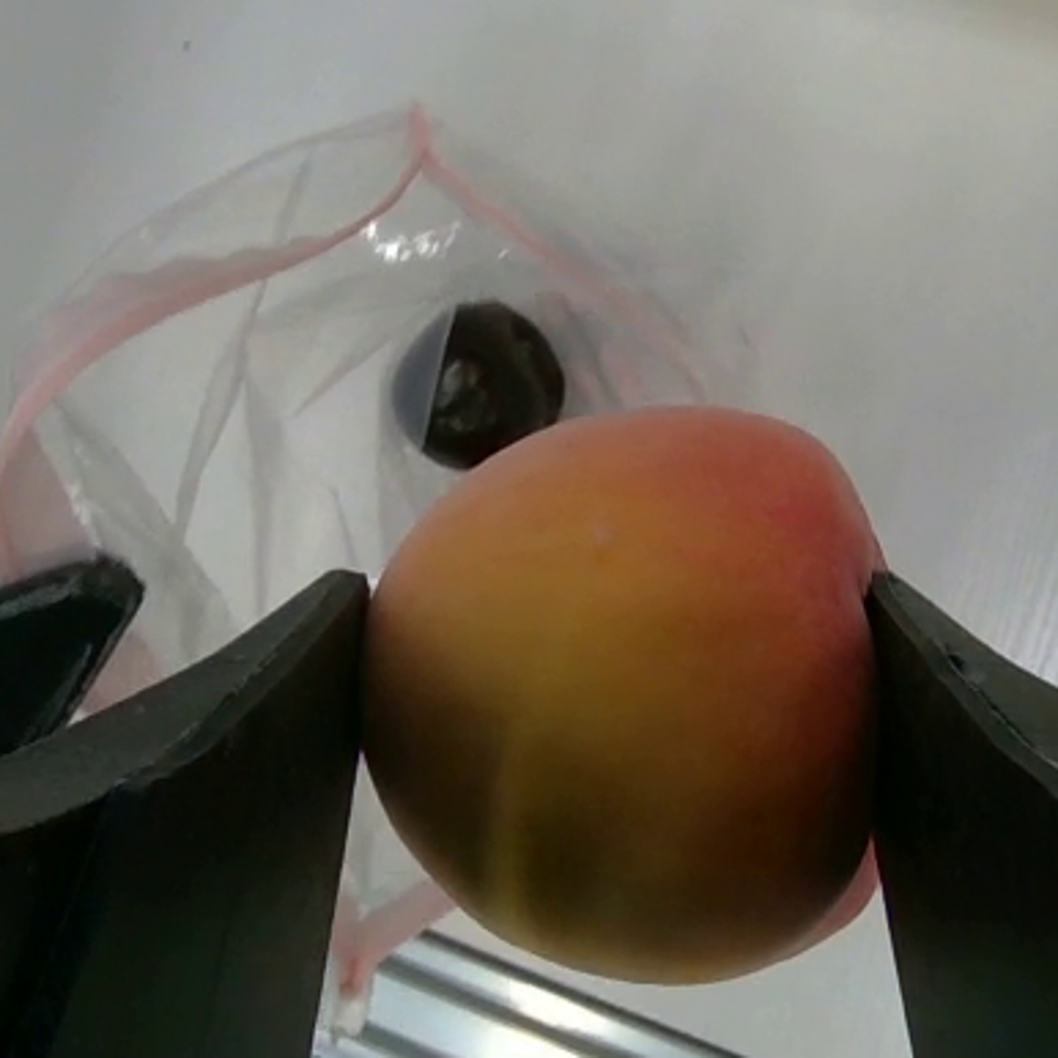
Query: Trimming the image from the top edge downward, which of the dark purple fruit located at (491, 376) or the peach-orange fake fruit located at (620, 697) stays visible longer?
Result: The peach-orange fake fruit.
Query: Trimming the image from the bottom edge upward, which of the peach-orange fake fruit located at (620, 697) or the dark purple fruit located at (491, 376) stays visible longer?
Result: The dark purple fruit.
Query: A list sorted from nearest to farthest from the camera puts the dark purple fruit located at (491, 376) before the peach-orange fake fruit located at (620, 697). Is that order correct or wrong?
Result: Wrong.
